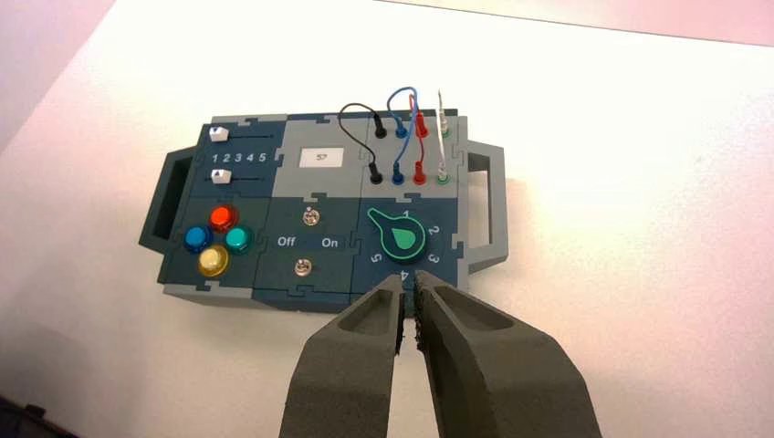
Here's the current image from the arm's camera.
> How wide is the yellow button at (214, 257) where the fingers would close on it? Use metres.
0.030
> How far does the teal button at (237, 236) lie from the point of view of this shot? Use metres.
0.400
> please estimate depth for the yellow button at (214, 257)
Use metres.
0.396
